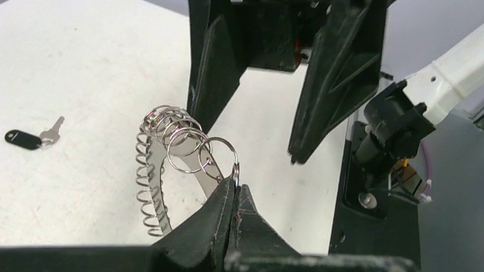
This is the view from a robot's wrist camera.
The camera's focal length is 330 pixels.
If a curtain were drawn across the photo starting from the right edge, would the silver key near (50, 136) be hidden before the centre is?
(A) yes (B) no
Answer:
(B) no
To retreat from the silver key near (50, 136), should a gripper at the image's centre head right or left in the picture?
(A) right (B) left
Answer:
(A) right
